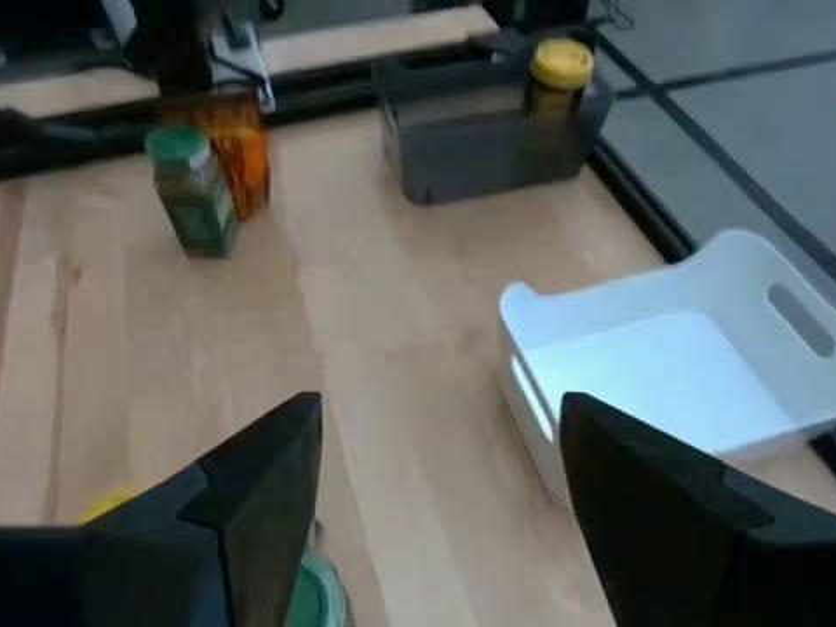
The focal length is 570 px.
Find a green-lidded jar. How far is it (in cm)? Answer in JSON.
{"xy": [194, 190], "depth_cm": 42.8}
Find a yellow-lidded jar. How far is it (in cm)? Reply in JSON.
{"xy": [561, 60], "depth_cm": 45.9}
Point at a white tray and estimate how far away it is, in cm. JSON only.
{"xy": [704, 342], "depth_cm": 41.6}
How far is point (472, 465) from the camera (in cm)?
37.1
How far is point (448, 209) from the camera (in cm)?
51.8
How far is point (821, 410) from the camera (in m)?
0.353
